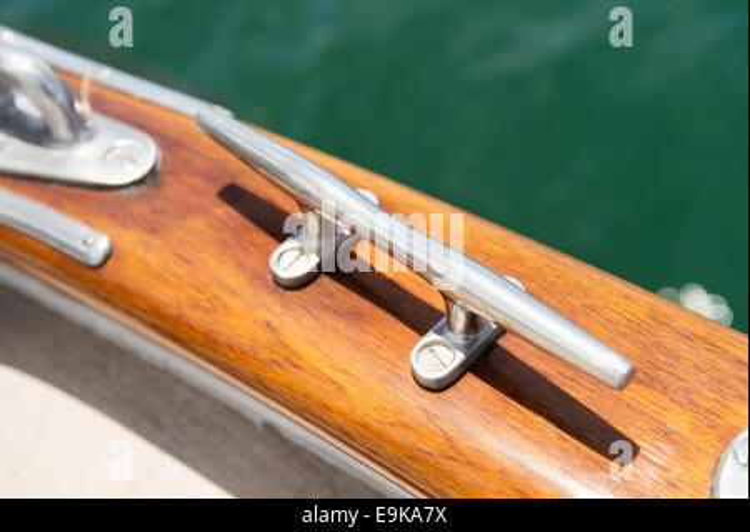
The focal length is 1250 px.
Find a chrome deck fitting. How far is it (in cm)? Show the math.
Location: (432, 260)
Edge pixels: (199, 114), (622, 387)
Apparent size = √((622 − 199)² + (387 − 114)²) = 503 px
Actual size ≈ 22.0 cm
Distance from the camera = focal length × actual size ÷ apparent size = 1250 × 22.0 ÷ 503 = 54.7 cm
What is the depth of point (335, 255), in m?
0.607
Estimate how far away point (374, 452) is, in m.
0.571
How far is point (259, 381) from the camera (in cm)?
59.7
